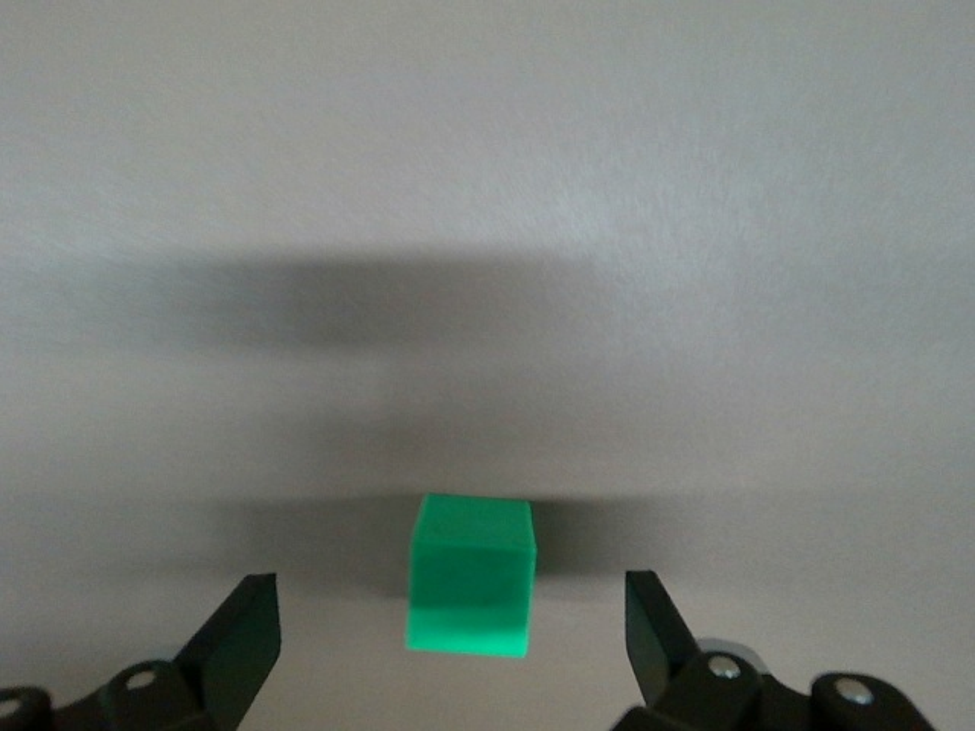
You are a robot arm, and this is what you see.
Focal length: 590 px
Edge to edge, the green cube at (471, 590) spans 0.035 m.
